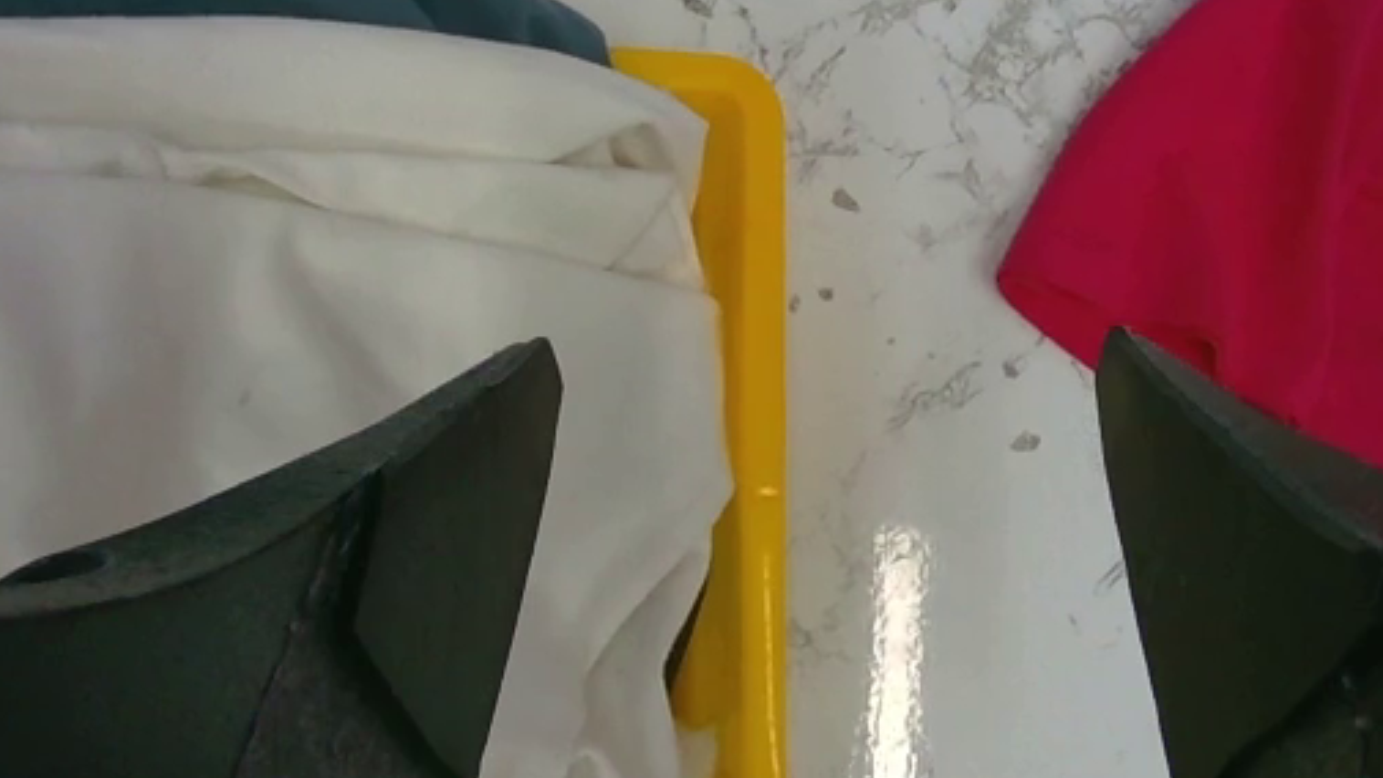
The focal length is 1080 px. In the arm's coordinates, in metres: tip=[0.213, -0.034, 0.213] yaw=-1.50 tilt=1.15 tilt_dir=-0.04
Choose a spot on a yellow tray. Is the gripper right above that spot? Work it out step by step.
Yellow tray: at (743, 393)
Spot straight below the gripper: (700, 436)
Gap right in the picture ≈ 0.013 m
Gap up in the picture ≈ 0.012 m
Picture right, in the arm's axes = (cos(yaw), sin(yaw)) = (cos(-1.50), sin(-1.50)) = (0.071, -0.997)
Picture up, in the arm's axes = (-sin(yaw), cos(yaw)) = (0.997, 0.071)
Move = gap right × picture right + gap up × picture up = 0.013 × (0.071, -0.997) + 0.012 × (0.997, 0.071) = (0.013, -0.012) m
Target = tip + move = (0.213, -0.034) + (0.013, -0.012) = (0.226, -0.046) m
Length of the move = √(0.013² + (-0.012)²) = 0.018 m
Lined up (within 0.02 m)? 0.018 < 0.02, so yes
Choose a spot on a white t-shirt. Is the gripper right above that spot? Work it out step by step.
White t-shirt: at (275, 226)
Spot straight below the gripper: (700, 436)
Gap right in the picture ≈ -0.097 m
Gap up in the picture ≈ 0.041 m
Picture right, in the arm's axes = (cos(yaw), sin(yaw)) = (cos(-1.50), sin(-1.50)) = (0.071, -0.997)
Picture up, in the arm's axes = (-sin(yaw), cos(yaw)) = (0.997, 0.071)
Move = gap right × picture right + gap up × picture up = -0.097 × (0.071, -0.997) + 0.041 × (0.997, 0.071) = (0.034, 0.100) m
Target = tip + move = (0.213, -0.034) + (0.034, 0.100) = (0.247, 0.066) m
Length of the move = √(0.034² + 0.100²) = 0.106 m
Lined up (within 0.02 m)? 0.106 ≥ 0.02, so no
